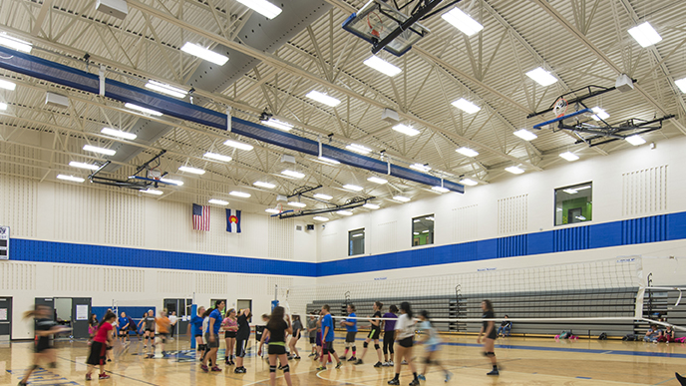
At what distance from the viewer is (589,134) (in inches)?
693

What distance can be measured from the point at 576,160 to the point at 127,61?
17.5 meters

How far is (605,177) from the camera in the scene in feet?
65.2

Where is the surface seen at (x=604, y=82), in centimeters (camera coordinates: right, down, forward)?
(844, -352, 1544)

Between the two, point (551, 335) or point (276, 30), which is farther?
point (551, 335)

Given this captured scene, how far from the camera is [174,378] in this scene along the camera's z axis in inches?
421

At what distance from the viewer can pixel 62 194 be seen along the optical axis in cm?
2594

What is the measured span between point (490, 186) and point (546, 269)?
17.4 feet

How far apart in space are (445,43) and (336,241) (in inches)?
842

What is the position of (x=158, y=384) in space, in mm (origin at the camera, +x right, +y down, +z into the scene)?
(-3699, 3900, 9915)

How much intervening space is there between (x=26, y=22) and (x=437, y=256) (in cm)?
2008

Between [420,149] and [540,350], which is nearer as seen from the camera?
[540,350]

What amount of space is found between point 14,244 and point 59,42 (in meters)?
14.9

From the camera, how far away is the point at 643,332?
17.6 meters

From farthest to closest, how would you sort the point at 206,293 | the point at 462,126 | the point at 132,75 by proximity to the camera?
the point at 206,293 → the point at 462,126 → the point at 132,75

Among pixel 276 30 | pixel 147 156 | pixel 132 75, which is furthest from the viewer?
pixel 147 156

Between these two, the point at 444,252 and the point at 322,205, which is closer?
the point at 444,252

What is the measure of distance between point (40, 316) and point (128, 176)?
1759 centimetres

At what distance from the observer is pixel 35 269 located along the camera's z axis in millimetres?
24569

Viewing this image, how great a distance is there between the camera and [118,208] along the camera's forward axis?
27.5 metres

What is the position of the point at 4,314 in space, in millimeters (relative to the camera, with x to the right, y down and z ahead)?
(-15472, 5714, 23495)

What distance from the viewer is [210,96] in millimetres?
14468

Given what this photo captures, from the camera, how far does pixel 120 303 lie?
1018 inches
